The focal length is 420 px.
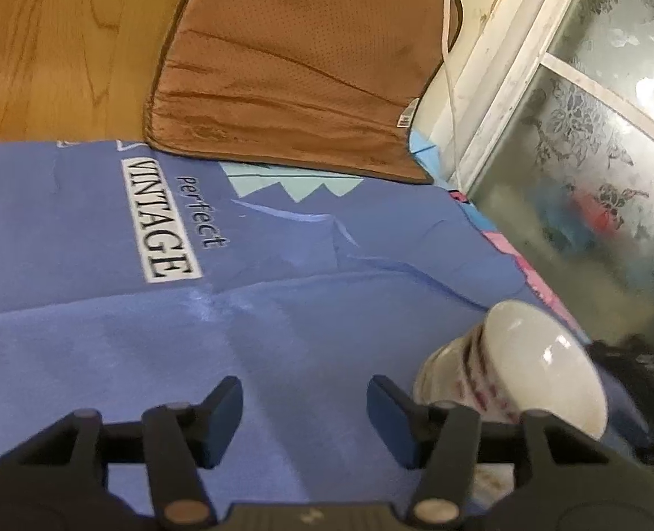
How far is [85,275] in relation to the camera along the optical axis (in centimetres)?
22.3

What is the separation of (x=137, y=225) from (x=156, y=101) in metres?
0.209

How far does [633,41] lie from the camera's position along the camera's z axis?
0.410m

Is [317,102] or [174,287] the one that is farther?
[317,102]

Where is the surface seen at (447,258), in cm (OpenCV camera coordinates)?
(11.4, -0.7, 38.7)

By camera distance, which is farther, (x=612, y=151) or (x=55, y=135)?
(x=612, y=151)

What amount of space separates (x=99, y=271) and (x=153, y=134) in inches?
8.89

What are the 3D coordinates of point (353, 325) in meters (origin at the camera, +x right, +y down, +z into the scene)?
(0.017, 0.039, 0.269)

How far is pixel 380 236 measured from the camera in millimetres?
368

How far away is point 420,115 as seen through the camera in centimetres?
63.4

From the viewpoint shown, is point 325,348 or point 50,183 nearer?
point 325,348

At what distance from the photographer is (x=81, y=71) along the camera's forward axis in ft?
1.166

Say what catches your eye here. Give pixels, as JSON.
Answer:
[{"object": "stacked bowls", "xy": [507, 371]}]

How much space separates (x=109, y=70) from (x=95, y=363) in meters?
0.342

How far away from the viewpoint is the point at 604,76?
463mm

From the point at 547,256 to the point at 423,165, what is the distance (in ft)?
0.781

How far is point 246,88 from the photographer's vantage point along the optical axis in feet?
1.481

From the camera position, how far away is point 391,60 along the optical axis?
0.516m
